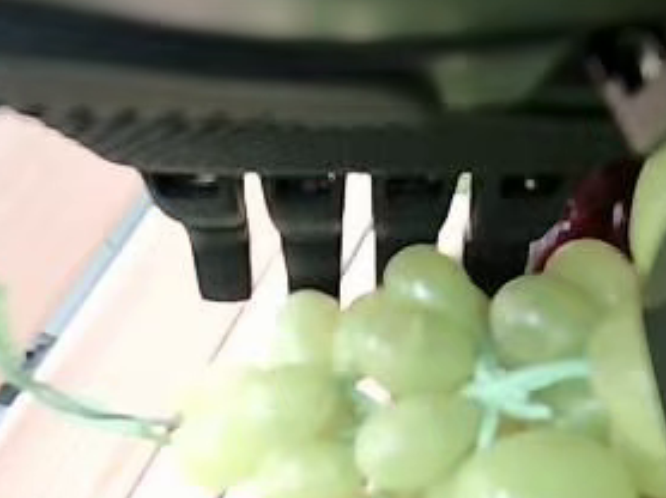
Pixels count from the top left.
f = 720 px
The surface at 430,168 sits 8 centimetres from the camera.
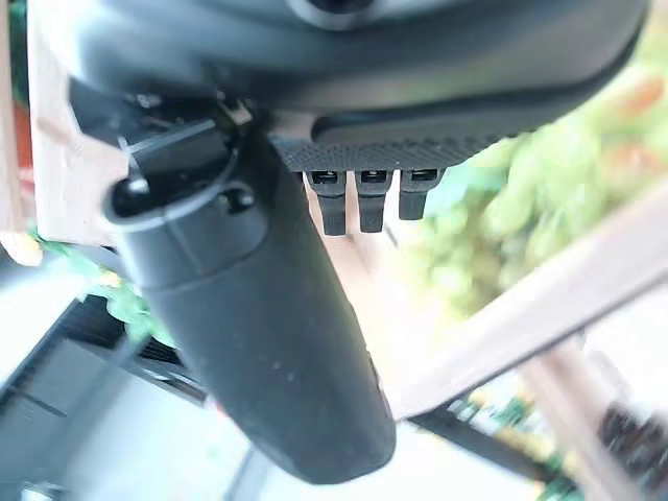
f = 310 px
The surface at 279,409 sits 7 centimetres from the camera.
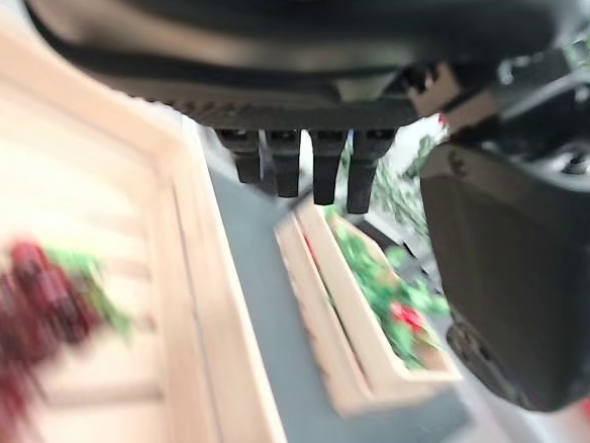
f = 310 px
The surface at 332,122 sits 8 centimetres from the camera.
